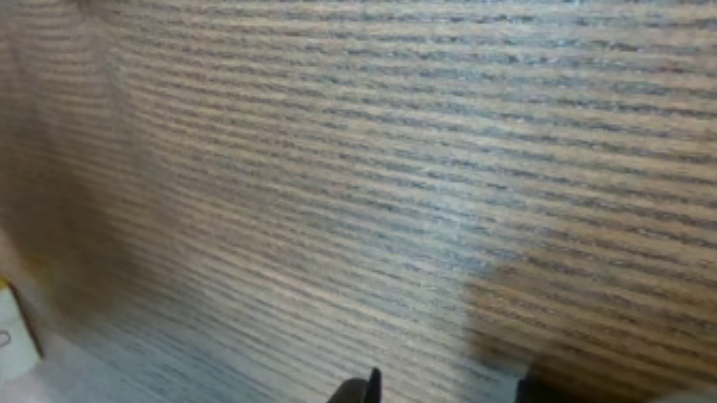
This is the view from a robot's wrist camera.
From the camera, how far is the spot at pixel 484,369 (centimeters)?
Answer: 9.9
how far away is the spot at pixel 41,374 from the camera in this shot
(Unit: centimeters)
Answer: 24.6
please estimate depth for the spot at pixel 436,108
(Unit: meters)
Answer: 0.084
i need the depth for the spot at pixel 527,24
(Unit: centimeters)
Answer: 7.1
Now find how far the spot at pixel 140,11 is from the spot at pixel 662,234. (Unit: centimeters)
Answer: 9.0
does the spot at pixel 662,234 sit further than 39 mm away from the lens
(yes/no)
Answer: yes
